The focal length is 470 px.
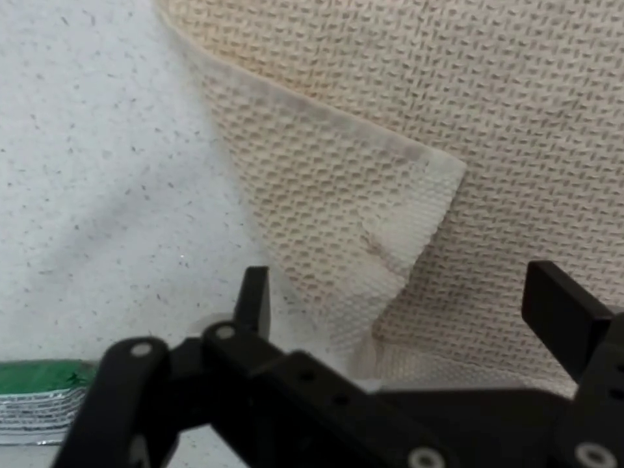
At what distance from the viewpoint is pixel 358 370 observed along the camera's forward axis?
225 mm

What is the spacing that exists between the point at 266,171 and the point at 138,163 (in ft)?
0.207

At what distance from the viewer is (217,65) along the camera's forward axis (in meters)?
0.164

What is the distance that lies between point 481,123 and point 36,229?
205mm

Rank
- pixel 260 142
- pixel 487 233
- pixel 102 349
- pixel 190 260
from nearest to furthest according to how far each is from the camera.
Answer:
pixel 260 142 < pixel 487 233 < pixel 190 260 < pixel 102 349

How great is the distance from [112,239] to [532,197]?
0.611ft

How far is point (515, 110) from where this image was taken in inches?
7.06

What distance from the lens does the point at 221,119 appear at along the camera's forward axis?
0.173 m

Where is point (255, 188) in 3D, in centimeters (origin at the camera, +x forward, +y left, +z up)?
(18.5, 2.2, 1.8)

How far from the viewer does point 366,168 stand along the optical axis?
0.611ft

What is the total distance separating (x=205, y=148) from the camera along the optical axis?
0.200 metres

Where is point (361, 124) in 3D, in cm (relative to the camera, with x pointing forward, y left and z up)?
(17.8, -1.8, 4.1)

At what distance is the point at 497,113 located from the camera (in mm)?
181

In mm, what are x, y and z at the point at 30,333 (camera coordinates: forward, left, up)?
(252, 150, -53)

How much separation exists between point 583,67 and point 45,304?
263 mm

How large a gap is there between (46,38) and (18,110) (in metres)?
0.035

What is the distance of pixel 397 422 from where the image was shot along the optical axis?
0.251 ft

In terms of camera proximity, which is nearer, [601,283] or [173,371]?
[173,371]

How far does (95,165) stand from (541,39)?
186mm

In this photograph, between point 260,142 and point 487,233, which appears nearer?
point 260,142

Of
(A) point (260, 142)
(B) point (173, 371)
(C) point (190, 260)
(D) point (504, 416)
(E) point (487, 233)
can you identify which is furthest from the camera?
(C) point (190, 260)

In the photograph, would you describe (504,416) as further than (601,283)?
No

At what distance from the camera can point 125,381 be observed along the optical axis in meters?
0.095
